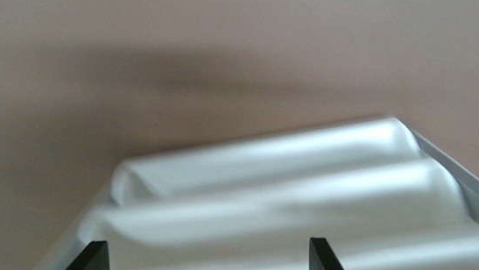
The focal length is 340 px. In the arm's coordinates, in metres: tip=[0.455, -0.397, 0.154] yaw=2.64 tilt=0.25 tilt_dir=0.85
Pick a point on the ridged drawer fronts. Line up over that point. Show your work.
Ridged drawer fronts: at (281, 202)
Going straight down, the gripper lands at: (230, 129)
Error right in the image ~ 0.041 m
Error up in the image ~ -0.020 m
Image right, in the arm's axes = (cos(yaw), sin(yaw)) = (cos(2.64), sin(2.64)) = (-0.877, 0.481)
Image up, in the arm's axes = (-sin(yaw), cos(yaw)) = (-0.481, -0.877)
Move = error right * image right + error up * image up = 0.041 * (-0.877, 0.481) + (-0.020) * (-0.481, -0.877) = (-0.026, 0.037) m
Goal = tip + move = (0.455, -0.397) + (-0.026, 0.037) = (0.429, -0.360) m
Length of the move = sqrt((-0.026)**2 + 0.037**2) = 0.045 m
Lined up to begin with (within 0.02 m)? 0.045 >= 0.02, so no
